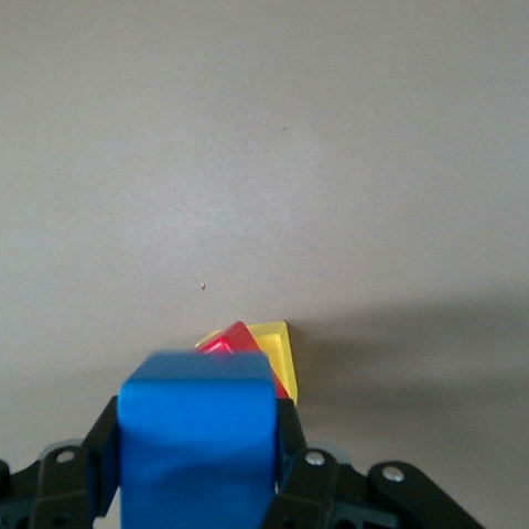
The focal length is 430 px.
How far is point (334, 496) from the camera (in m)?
0.10
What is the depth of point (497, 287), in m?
0.25
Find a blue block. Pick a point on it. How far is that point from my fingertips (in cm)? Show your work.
Where the fingertips would meet: at (205, 421), depth ≈ 16.4 cm
Blue block: at (197, 413), depth ≈ 12.8 cm
Ahead = object depth − fingertip depth = 12.8 − 16.4 = -3.6 cm
Right of the fingertips ≈ 0.0 cm
Down from the fingertips ≈ -1.5 cm
Straight-line distance = √(ahead² + right² + down²) = √((-3.6)² + 0.0² + (-1.5)²) = 3.9 cm
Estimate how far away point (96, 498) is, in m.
0.12
